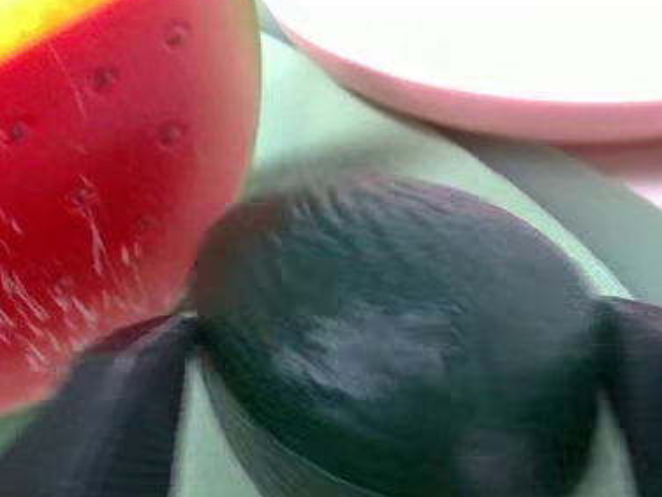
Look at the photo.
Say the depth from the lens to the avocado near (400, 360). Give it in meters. 0.080 meters
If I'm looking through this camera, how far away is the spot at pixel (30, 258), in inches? 4.7 inches
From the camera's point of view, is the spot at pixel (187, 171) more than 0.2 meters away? no
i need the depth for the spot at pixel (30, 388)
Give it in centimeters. 13.1 centimeters
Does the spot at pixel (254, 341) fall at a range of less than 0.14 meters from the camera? yes
